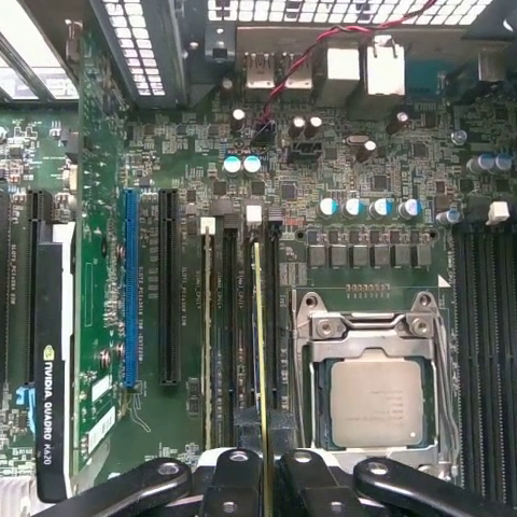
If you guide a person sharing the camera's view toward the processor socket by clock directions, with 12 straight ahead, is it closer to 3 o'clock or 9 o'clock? 3 o'clock.
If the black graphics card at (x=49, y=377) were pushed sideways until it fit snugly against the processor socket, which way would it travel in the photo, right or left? Right.
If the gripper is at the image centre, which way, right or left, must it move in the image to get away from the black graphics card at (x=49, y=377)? Right.
